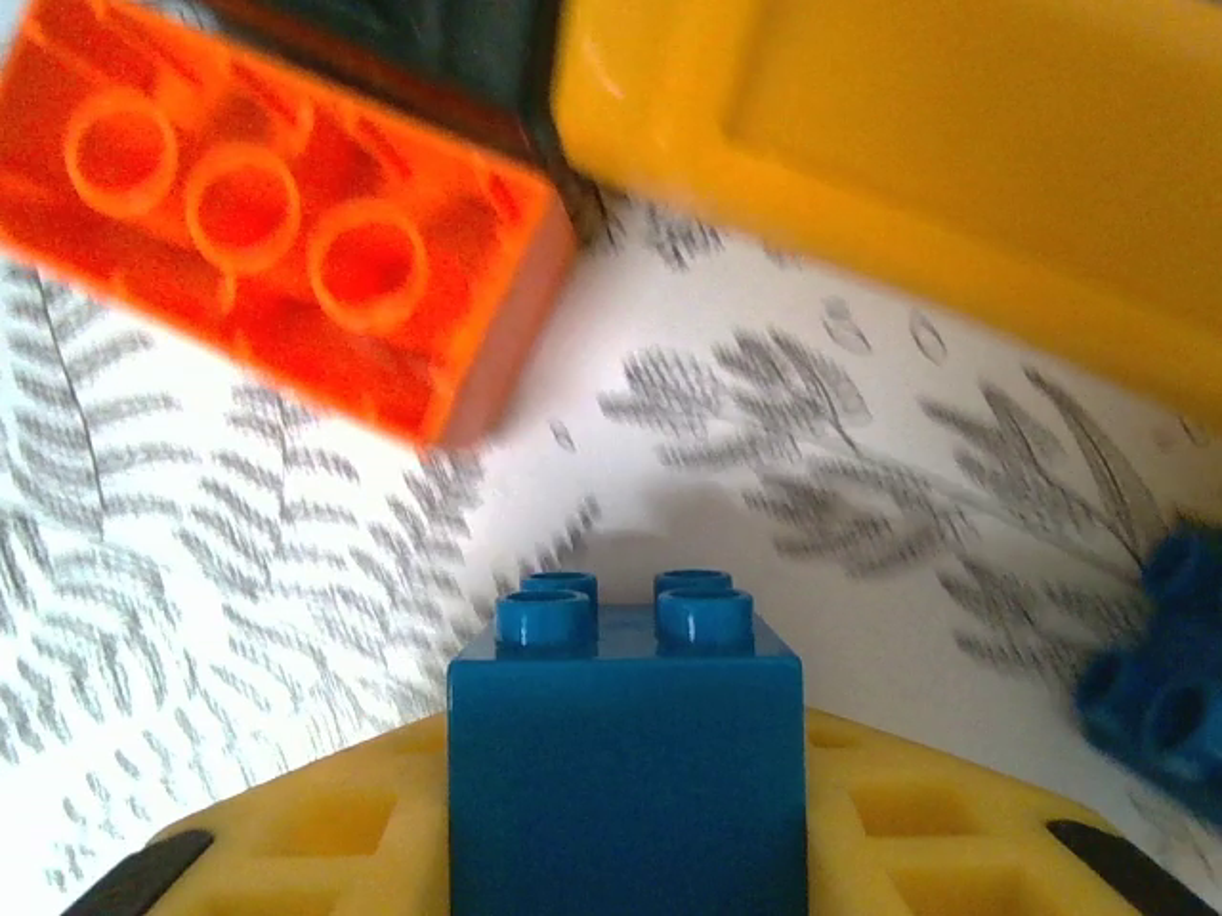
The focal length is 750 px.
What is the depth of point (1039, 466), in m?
0.095
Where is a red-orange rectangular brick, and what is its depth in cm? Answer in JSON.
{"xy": [287, 249], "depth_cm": 8.2}
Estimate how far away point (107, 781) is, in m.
0.103
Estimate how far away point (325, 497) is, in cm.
10.2
